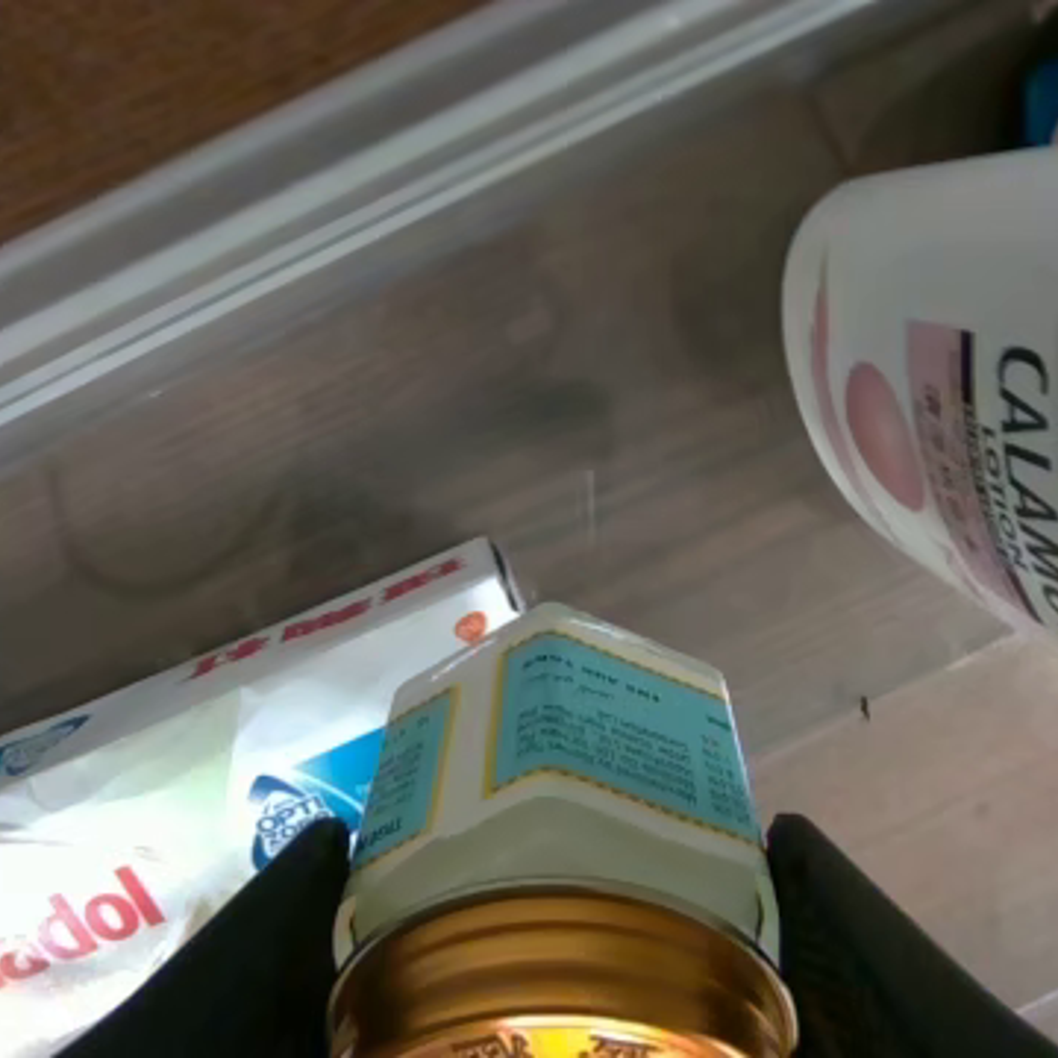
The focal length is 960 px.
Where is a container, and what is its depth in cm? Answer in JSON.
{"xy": [556, 912], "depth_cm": 6.7}
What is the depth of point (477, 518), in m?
0.165
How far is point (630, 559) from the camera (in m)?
0.171
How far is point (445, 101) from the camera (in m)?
0.147
